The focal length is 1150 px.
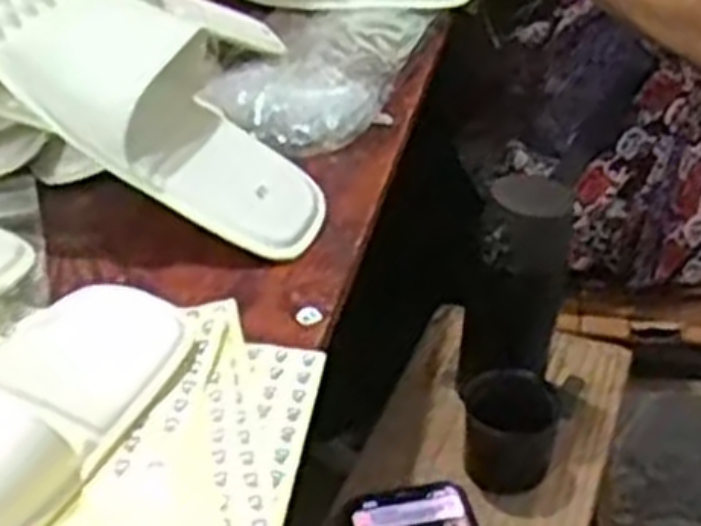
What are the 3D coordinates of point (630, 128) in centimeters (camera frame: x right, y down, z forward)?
(24.6, -11.8, 98.7)

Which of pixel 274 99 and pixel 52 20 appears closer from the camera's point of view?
pixel 52 20

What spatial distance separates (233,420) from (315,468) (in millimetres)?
954

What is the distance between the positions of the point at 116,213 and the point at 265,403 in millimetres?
191

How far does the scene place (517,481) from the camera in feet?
2.444

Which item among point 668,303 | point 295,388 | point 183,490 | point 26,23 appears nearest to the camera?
point 183,490

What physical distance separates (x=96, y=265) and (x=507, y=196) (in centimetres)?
25.5

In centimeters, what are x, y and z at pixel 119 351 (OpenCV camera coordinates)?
(-11.0, 4.2, 57.0)

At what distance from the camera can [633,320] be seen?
3.275 ft

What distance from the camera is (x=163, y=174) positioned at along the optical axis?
0.658 metres

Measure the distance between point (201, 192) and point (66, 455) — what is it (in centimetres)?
20.7

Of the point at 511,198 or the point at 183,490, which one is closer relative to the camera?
the point at 183,490

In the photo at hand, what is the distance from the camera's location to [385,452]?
80.4 centimetres

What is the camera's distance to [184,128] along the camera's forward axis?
0.685 meters

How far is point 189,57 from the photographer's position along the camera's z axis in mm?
700

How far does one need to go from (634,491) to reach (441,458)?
0.740 metres

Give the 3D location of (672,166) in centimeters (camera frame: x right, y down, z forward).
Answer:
(28.5, -8.5, 98.9)

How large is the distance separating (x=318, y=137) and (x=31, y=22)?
18.8 centimetres

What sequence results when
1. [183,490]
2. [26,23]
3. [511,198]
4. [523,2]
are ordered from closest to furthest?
[183,490] < [26,23] < [511,198] < [523,2]

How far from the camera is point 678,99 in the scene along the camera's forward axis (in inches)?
38.74

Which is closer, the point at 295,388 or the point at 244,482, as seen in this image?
the point at 244,482

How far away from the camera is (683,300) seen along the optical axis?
1001 millimetres

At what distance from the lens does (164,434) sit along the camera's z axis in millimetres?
543
